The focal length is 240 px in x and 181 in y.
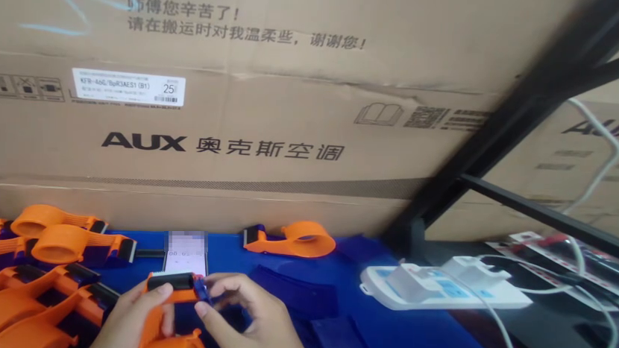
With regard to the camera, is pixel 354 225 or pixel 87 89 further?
pixel 354 225

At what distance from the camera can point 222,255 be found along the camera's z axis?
16.88 inches

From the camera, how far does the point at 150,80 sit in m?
0.250

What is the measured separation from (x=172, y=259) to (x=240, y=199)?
0.190m

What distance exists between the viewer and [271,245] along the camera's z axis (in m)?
0.473

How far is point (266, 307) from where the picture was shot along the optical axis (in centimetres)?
25.5

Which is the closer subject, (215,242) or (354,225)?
(215,242)

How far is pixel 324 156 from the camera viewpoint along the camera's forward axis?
0.446 meters

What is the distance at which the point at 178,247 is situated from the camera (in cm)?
40.5

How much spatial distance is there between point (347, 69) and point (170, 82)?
0.232m

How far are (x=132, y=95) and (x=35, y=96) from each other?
0.133m

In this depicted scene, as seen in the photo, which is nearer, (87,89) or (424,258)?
(87,89)

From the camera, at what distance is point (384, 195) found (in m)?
0.572

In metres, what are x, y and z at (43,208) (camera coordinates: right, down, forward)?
(-0.471, 0.094, 0.297)

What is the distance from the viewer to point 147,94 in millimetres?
260

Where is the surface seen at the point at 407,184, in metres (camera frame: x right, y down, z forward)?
(0.162, 0.024, 0.569)

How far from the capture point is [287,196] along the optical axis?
49.0cm

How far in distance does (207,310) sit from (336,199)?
354 mm

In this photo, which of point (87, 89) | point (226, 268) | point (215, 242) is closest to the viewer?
point (87, 89)

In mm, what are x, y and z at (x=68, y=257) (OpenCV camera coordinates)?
(-364, 188, 274)

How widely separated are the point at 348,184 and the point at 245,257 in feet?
0.854

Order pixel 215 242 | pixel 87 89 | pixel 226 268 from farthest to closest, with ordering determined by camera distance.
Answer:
pixel 215 242
pixel 226 268
pixel 87 89

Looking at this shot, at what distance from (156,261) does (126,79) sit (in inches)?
15.50
